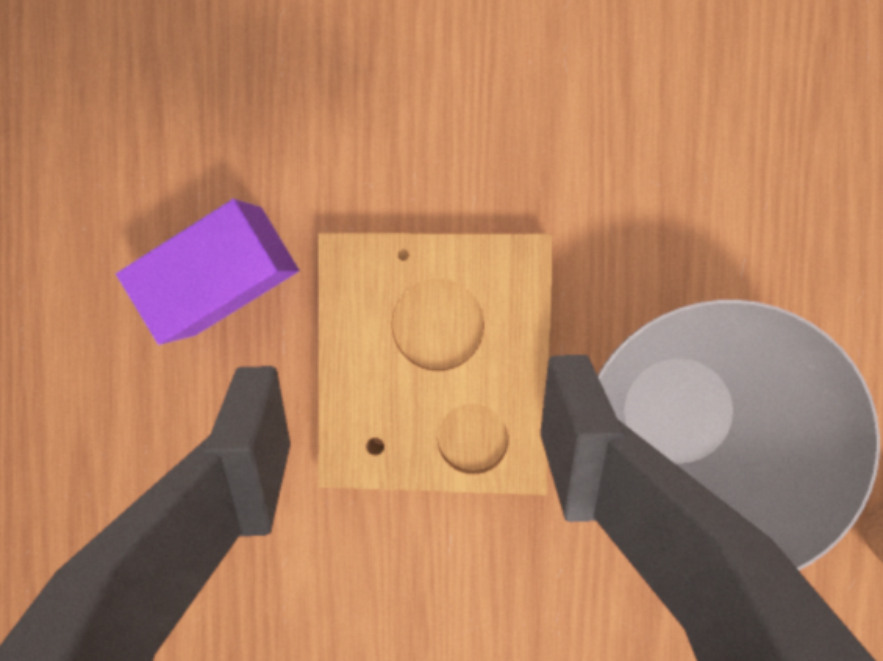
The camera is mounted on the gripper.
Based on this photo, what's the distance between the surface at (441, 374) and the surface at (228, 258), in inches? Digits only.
5.0
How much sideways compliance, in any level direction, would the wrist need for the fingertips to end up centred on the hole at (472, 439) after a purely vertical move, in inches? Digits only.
2.5
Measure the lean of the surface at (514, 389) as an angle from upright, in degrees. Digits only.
90
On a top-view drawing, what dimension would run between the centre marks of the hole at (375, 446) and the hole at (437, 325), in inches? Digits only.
3.0
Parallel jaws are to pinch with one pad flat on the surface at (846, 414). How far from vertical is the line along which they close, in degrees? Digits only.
69
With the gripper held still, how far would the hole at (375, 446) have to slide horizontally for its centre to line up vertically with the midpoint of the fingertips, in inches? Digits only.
3.0
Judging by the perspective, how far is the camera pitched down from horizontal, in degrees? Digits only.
83
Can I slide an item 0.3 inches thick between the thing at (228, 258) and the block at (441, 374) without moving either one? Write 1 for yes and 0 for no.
1
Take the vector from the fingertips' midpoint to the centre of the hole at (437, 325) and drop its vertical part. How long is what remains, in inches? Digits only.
0.1
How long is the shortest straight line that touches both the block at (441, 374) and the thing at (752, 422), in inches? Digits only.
1.0
